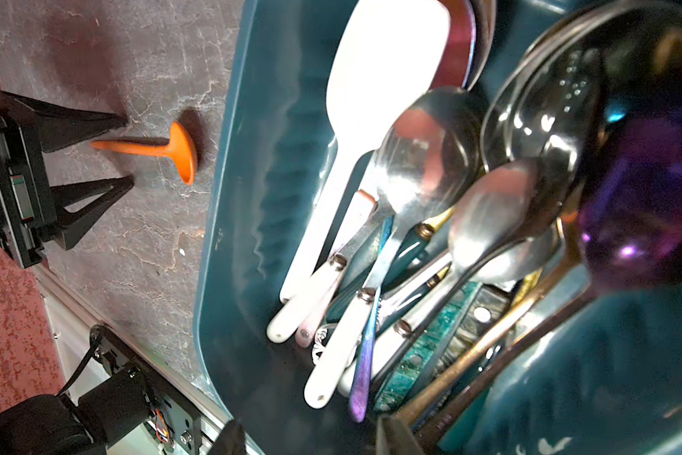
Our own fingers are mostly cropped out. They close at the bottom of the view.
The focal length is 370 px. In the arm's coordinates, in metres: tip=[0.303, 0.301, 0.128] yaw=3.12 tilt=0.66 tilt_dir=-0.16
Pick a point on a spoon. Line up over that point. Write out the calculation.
Spoon: pixel (160, 148)
Going straight down, the gripper lands at: (441, 288)
Offset right in the image ≈ -0.223 m
Offset up in the image ≈ 0.031 m
Image right, in the arm's axes = (cos(yaw), sin(yaw)) = (cos(3.12), sin(3.12)) = (-1.000, 0.022)
Image up, in the arm's axes = (-sin(yaw), cos(yaw)) = (-0.022, -1.000)
Move = offset right × image right + offset up × image up = -0.223 × (-1.000, 0.022) + 0.031 × (-0.022, -1.000) = (0.222, -0.036) m
Target = tip + move = (0.303, 0.301) + (0.222, -0.036) = (0.525, 0.265) m
Distance to move = √(0.222² + (-0.036)²) = 0.225 m
Already lined up (within 0.02 m)? 0.225 ≥ 0.02, so no
